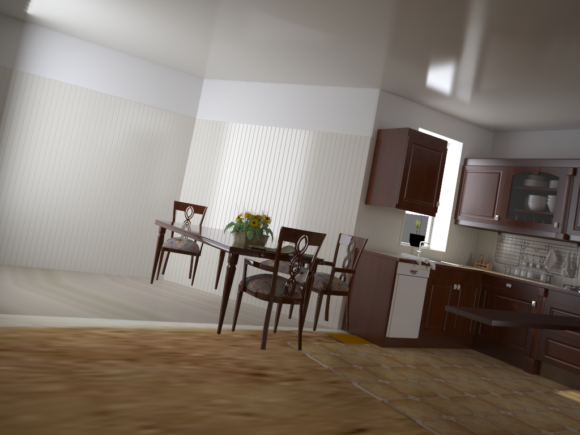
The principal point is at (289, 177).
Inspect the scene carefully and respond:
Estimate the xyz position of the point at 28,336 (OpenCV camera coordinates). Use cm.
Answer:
(-160, 97, 307)

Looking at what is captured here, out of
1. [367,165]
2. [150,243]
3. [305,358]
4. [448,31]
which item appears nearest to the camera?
[448,31]

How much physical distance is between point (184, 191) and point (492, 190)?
3485 mm

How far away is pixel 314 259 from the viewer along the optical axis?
3.20 metres

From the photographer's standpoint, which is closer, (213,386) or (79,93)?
(213,386)

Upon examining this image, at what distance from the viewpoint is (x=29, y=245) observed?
5155mm

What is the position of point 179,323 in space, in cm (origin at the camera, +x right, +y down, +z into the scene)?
(-89, 118, 403)

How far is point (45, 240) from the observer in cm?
523

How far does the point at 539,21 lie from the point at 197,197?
4017 millimetres

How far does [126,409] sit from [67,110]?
3.82 meters

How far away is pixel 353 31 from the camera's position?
3.74 metres

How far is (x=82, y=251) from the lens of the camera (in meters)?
5.42

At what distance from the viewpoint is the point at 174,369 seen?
2974 mm

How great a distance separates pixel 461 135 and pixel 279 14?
10.0ft

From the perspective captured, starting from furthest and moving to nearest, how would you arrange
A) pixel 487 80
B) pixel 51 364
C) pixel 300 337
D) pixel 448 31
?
pixel 487 80 > pixel 448 31 > pixel 300 337 > pixel 51 364

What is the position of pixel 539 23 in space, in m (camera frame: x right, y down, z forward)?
(1.53, -0.94, 3.06)

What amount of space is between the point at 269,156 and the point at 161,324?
2283mm

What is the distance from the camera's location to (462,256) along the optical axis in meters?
5.88

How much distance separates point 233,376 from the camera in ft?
9.96

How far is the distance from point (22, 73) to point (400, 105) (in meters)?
3.88

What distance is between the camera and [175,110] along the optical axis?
5.93m

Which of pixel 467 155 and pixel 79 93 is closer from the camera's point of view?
pixel 79 93

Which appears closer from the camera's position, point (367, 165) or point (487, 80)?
point (487, 80)
